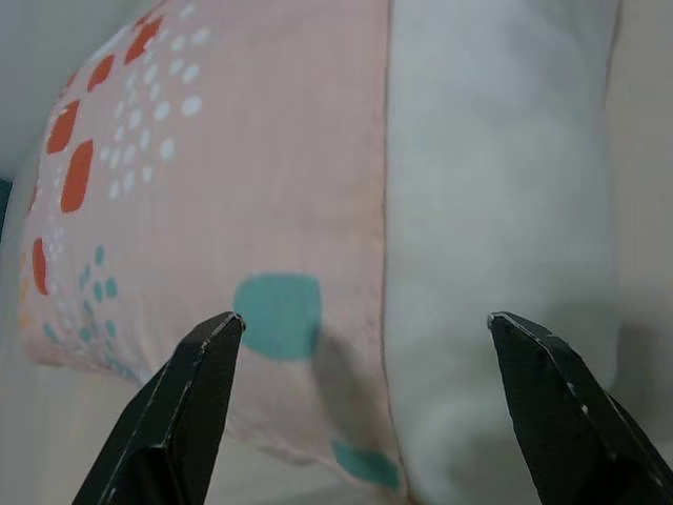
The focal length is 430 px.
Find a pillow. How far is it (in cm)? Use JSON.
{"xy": [501, 216], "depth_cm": 12.7}
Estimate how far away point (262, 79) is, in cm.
18.3
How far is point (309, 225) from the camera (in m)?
0.149
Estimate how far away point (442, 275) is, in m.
0.128
